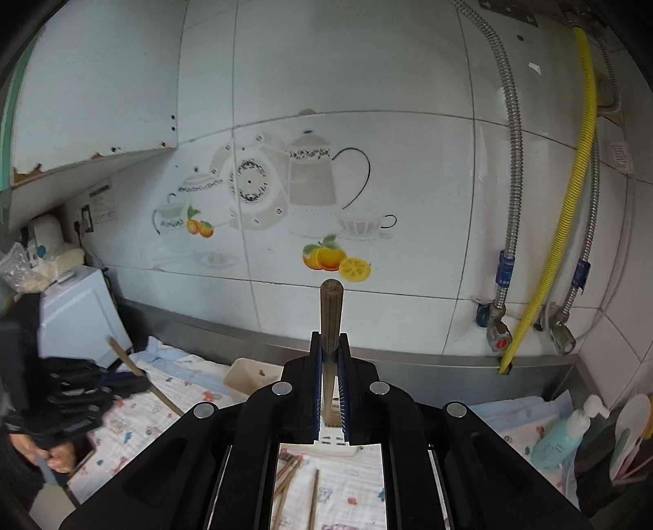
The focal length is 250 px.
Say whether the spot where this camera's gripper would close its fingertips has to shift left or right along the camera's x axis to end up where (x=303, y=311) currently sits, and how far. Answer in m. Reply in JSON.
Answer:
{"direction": "left", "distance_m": 0.037}

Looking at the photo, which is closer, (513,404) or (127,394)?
(127,394)

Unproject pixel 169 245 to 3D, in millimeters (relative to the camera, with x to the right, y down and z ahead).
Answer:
(-314, -65, 431)

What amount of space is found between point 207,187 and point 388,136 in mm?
285

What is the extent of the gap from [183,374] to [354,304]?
1.381 feet

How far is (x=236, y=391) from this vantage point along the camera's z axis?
29.3 cm

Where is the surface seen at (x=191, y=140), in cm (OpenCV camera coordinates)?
(-22.1, -22.5, 32.6)

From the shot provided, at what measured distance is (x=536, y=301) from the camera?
266 mm

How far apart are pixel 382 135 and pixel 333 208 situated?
0.382ft

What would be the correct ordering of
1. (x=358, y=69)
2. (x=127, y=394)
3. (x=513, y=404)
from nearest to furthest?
(x=127, y=394) < (x=358, y=69) < (x=513, y=404)

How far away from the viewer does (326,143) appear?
11.31 inches

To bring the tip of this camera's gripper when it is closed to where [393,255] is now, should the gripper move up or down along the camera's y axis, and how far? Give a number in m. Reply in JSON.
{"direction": "up", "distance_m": 0.066}

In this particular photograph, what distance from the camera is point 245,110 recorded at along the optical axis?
11.34 inches

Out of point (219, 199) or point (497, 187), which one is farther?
point (219, 199)

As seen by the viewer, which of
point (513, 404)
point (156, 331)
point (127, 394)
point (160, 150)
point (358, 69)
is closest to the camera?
point (127, 394)

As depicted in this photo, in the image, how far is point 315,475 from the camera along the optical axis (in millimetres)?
293

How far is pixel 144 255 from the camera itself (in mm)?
470

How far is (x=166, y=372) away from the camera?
47.8cm

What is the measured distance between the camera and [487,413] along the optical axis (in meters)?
0.346

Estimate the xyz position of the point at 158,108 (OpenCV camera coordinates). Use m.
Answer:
(-0.269, -0.272, 0.267)

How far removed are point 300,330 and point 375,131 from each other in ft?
1.085

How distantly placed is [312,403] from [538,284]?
0.366m

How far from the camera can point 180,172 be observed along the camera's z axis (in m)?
0.356

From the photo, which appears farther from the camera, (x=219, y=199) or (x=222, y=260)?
(x=222, y=260)

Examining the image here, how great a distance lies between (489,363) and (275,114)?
503mm

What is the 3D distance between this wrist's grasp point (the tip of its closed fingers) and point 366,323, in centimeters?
26.7

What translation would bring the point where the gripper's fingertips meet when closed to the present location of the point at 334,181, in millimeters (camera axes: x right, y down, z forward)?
(11, -160, 177)
